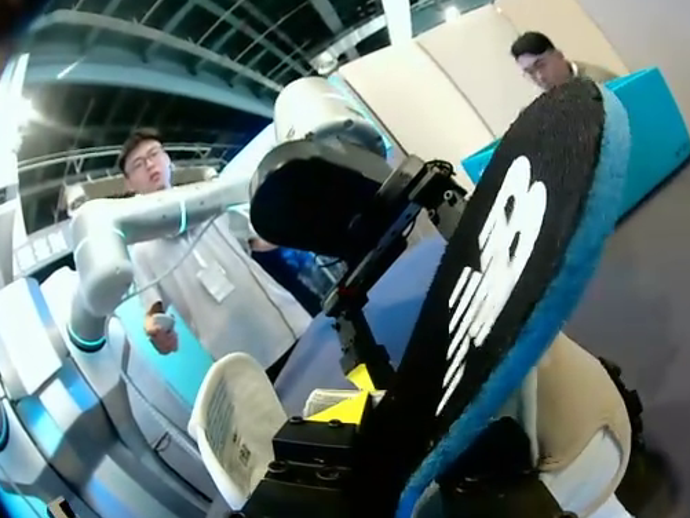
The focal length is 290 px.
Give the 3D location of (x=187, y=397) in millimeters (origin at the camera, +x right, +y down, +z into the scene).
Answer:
(-1361, 1069, 1954)

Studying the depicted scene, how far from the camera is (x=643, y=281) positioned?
14.1 cm

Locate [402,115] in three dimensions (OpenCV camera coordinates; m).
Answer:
(0.344, -0.975, 1.756)

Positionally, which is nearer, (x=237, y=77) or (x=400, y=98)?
(x=400, y=98)

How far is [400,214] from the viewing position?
17.1 centimetres

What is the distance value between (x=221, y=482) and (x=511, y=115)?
236.1cm

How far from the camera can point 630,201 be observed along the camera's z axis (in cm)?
21.2

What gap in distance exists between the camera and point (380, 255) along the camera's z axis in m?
0.191

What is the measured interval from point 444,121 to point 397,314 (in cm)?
175.5

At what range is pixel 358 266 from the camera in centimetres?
20.1

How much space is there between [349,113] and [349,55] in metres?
5.979

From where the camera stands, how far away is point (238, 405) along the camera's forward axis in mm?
125

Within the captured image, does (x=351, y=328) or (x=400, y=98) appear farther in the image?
(x=400, y=98)

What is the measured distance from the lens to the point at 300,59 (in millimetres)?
4859

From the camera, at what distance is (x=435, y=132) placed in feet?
5.845

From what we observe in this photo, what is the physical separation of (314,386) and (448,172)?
436 millimetres

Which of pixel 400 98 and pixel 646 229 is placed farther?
pixel 400 98

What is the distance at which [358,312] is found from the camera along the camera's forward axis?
203 millimetres

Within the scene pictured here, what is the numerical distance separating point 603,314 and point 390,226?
18.5cm

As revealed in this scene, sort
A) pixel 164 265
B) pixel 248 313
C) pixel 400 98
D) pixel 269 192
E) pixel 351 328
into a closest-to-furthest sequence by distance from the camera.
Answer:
1. pixel 269 192
2. pixel 351 328
3. pixel 164 265
4. pixel 248 313
5. pixel 400 98

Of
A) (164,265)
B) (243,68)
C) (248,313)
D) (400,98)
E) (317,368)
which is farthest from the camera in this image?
(243,68)

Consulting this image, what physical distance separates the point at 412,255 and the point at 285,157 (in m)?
0.677

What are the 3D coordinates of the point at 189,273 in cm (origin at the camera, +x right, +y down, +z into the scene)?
(-52.2, 3.5, 86.6)
